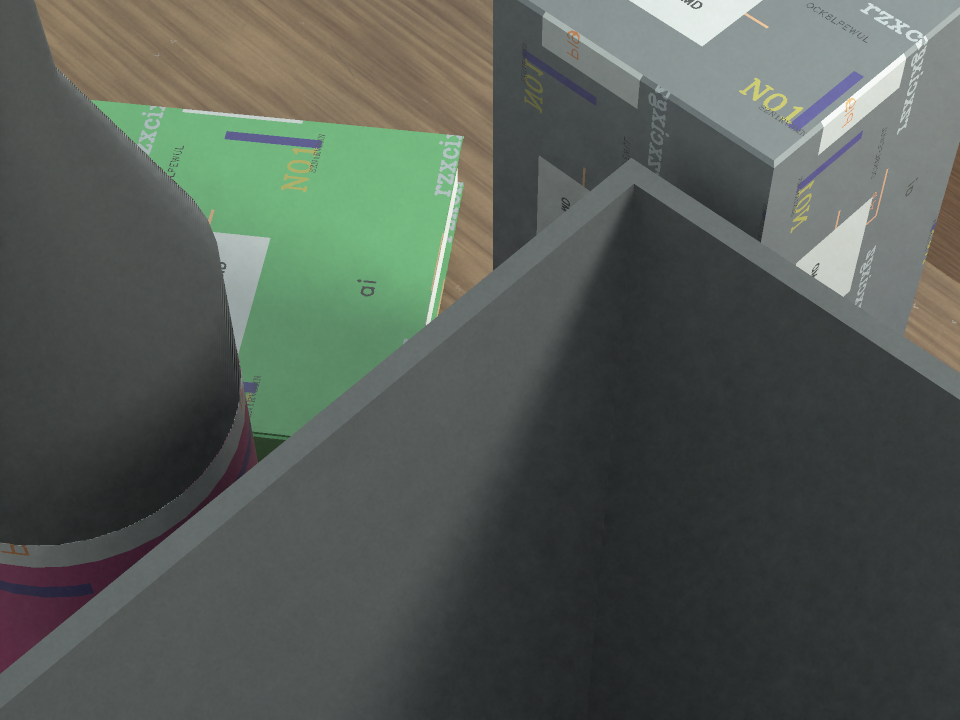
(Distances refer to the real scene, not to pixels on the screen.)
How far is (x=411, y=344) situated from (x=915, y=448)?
0.089 m

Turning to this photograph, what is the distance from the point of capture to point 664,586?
16.54 inches

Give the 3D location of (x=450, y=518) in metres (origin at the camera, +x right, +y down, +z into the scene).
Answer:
(-0.006, 0.031, 0.354)

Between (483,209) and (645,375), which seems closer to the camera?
(645,375)

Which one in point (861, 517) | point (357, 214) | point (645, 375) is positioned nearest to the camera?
point (861, 517)

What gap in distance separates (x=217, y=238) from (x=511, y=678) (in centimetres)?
20.8

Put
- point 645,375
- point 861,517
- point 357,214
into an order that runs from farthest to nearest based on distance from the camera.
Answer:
1. point 357,214
2. point 645,375
3. point 861,517

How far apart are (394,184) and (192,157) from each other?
0.223ft

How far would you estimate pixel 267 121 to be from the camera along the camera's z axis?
615mm

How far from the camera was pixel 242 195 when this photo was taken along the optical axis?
1.951 feet

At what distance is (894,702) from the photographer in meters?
0.377

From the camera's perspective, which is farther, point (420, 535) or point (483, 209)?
point (483, 209)

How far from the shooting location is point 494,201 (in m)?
0.404

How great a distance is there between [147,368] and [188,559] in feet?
0.219

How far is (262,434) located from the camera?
539mm

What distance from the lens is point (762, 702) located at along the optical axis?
0.420 meters

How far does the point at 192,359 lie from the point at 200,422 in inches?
0.75

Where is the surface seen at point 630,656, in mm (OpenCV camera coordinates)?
(37, 74, 457)

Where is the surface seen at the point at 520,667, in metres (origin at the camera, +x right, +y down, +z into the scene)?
(0.010, 0.073, 0.436)

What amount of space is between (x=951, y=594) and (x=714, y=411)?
57mm

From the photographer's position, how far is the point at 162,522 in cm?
37.6

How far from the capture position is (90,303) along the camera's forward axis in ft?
1.089
